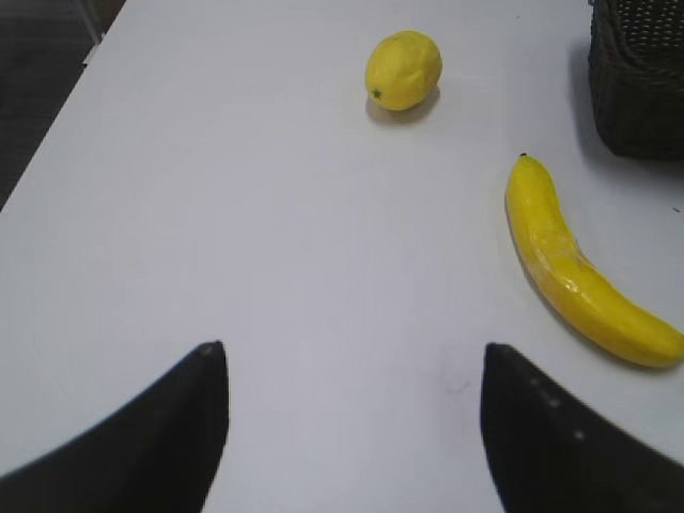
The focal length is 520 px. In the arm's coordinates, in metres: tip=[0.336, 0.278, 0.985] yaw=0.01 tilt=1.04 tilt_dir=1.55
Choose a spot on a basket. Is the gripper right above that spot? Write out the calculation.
Basket: at (641, 75)
Spot straight below the gripper: below the image
Error right in the image: about 0.225 m
Error up in the image: about 0.300 m
Image right, in the arm's axes = (cos(yaw), sin(yaw)) = (cos(0.01), sin(0.01)) = (1.000, 0.010)
Image up, in the arm's axes = (-sin(yaw), cos(yaw)) = (-0.010, 1.000)
Move = error right * image right + error up * image up = 0.225 * (1.000, 0.010) + 0.300 * (-0.010, 1.000) = (0.222, 0.302) m
Goal = tip + move = (0.336, 0.278) + (0.222, 0.302) = (0.558, 0.580) m
Length of the move = sqrt(0.222^2 + 0.302^2) = 0.375 m
Lined up (within 0.02 m)? 0.375 >= 0.02, so no
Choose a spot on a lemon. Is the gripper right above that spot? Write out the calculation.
Lemon: at (403, 70)
Spot straight below the gripper: below the image
Error right in the image: about 0.052 m
Error up in the image: about 0.346 m
Image right, in the arm's axes = (cos(yaw), sin(yaw)) = (cos(0.01), sin(0.01)) = (1.000, 0.010)
Image up, in the arm's axes = (-sin(yaw), cos(yaw)) = (-0.010, 1.000)
Move = error right * image right + error up * image up = 0.052 * (1.000, 0.010) + 0.346 * (-0.010, 1.000) = (0.049, 0.347) m
Goal = tip + move = (0.336, 0.278) + (0.049, 0.347) = (0.385, 0.625) m
Length of the move = sqrt(0.049^2 + 0.347^2) = 0.350 m
Lined up (within 0.02 m)? 0.350 >= 0.02, so no
